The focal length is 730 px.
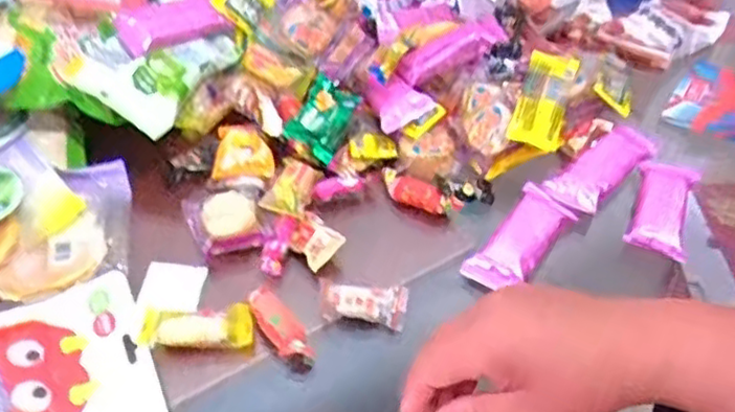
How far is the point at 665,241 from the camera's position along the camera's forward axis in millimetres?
520

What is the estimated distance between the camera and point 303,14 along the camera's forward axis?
580mm

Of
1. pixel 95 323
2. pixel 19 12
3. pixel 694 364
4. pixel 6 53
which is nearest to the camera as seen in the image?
pixel 694 364

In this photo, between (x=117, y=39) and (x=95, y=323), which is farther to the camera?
(x=117, y=39)

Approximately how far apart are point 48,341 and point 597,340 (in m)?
0.34

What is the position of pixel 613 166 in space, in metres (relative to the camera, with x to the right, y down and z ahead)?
(0.187, -0.030, 0.555)

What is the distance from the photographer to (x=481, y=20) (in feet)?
2.02

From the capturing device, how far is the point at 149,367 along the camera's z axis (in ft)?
1.50

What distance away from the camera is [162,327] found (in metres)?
0.47

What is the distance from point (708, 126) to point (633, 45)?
91 millimetres

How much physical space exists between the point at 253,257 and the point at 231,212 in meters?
0.04

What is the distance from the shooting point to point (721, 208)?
41.66 inches

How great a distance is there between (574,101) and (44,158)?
411mm

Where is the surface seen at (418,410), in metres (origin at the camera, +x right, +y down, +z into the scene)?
(0.028, 0.113, 0.405)

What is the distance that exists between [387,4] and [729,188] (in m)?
0.68

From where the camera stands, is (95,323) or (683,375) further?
(95,323)

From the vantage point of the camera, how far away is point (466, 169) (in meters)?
0.57

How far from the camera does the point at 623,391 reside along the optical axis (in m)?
0.38

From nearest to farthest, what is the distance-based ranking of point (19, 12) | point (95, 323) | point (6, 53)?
point (95, 323), point (6, 53), point (19, 12)

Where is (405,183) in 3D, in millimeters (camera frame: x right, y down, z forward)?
(29, -17, 553)

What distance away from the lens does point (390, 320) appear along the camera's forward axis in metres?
0.49

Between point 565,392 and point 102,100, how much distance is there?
0.38m

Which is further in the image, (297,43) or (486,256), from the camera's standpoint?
(297,43)
